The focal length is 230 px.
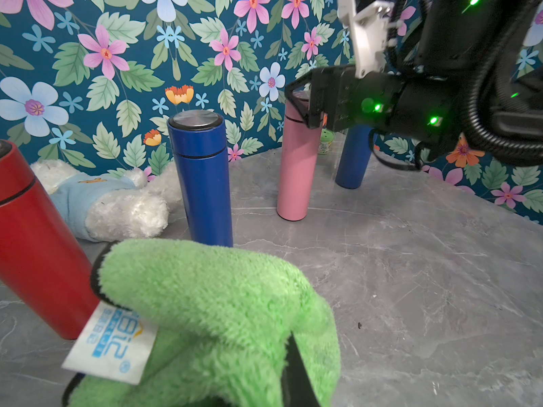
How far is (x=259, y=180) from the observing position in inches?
23.07

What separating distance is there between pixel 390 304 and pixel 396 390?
0.106 metres

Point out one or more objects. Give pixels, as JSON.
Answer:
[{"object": "fluffy green cloth", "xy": [209, 299]}]

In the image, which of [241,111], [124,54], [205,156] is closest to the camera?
[205,156]

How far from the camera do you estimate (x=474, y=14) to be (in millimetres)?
177

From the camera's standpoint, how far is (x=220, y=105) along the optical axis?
58.0 centimetres

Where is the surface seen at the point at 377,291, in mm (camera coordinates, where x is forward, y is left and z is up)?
(357, -167, -130)

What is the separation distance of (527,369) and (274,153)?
0.631 metres

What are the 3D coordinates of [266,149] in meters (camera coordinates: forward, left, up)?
(0.734, 0.016, 0.163)

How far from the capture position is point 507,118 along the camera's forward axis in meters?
0.186

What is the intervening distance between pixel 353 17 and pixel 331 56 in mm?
535

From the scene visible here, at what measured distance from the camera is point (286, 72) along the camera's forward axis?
2.115ft

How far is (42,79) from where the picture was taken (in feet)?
1.248

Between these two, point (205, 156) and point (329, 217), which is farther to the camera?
point (329, 217)

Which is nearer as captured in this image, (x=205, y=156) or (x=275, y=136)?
(x=205, y=156)

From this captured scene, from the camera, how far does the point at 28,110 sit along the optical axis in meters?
0.387

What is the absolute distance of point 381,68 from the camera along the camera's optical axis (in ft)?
0.863

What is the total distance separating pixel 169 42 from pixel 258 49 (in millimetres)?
212
